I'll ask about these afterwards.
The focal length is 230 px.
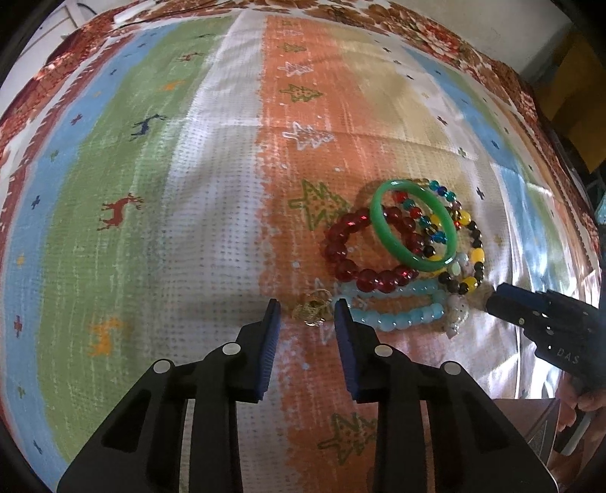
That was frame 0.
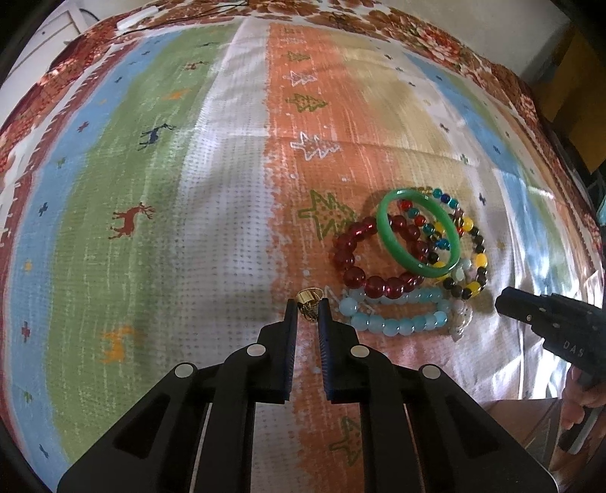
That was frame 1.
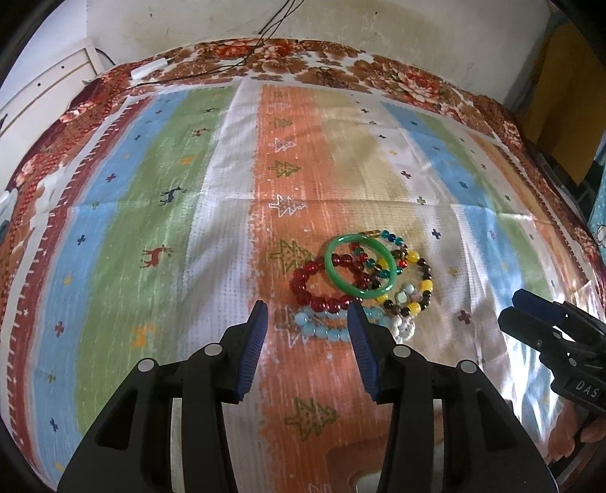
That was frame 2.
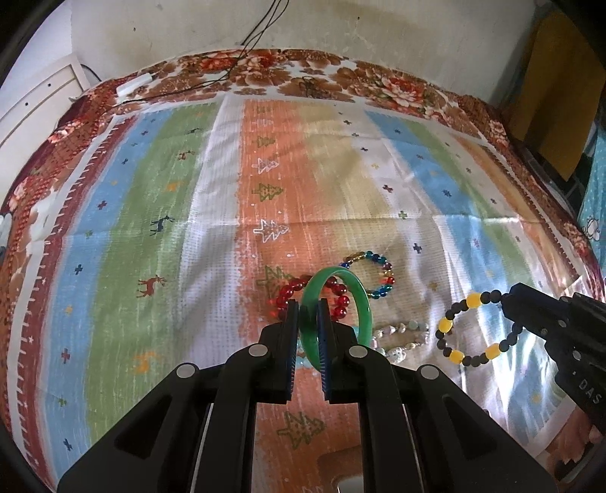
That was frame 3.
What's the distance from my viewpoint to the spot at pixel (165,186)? Seen from the camera, the spot at pixel (165,186) lies at a depth of 29.1 centimetres.
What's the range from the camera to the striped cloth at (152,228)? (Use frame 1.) The striped cloth at (152,228) has a depth from the camera of 12.7 centimetres.
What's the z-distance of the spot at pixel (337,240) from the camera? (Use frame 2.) The estimated depth of the spot at pixel (337,240) from the camera is 23.4 centimetres.
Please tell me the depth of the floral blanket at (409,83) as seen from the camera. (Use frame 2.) The floral blanket at (409,83) sits 62.7 centimetres from the camera.
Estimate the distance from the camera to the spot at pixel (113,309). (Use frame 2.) The range from the camera to the spot at pixel (113,309) is 16.1 centimetres.
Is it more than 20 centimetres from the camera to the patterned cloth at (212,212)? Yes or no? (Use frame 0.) no
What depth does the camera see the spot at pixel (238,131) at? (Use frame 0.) Seen from the camera, the spot at pixel (238,131) lies at a depth of 16.2 centimetres.
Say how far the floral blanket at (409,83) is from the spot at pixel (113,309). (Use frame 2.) Measured in 3D, the distance from the floral blanket at (409,83) to the spot at pixel (113,309) is 98.5 centimetres.
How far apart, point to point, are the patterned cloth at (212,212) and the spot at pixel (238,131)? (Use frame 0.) The Euclidean distance from the patterned cloth at (212,212) to the spot at pixel (238,131) measures 7.7 centimetres.
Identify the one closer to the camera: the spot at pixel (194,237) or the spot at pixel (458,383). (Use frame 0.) In the comparison between the spot at pixel (194,237) and the spot at pixel (458,383), the closer to the camera is the spot at pixel (458,383).
